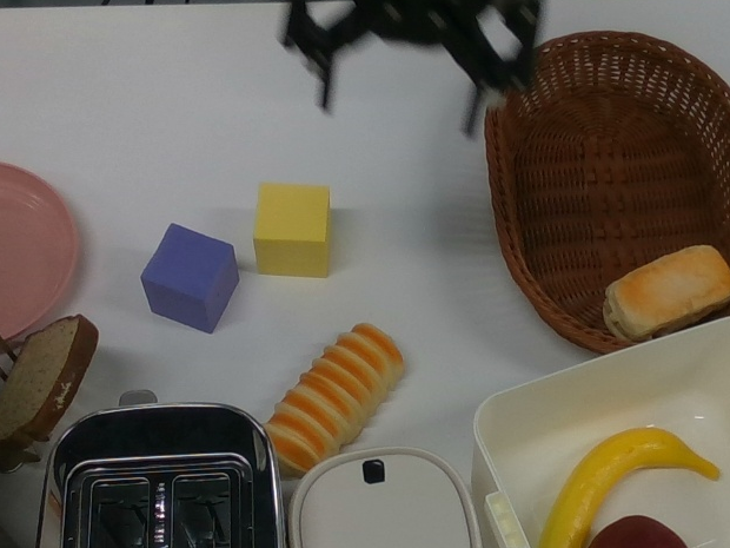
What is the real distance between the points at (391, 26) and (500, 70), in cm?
7.1
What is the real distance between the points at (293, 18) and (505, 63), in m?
0.128
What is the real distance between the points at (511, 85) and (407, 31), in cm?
7.0
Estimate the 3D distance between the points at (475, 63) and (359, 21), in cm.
7.0
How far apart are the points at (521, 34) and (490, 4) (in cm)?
2.5
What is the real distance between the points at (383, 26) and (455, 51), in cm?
4.3
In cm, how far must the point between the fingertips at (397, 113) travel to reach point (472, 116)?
5.1
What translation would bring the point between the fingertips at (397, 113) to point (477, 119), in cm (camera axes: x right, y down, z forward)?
5.0, 0.7, -1.3
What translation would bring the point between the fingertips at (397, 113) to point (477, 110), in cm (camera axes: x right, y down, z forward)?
4.9, 0.4, -2.5
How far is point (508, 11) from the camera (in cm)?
59.0
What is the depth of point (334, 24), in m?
0.627
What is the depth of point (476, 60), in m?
0.605
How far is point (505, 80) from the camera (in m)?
0.626
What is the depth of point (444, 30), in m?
0.588
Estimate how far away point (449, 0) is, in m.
0.582
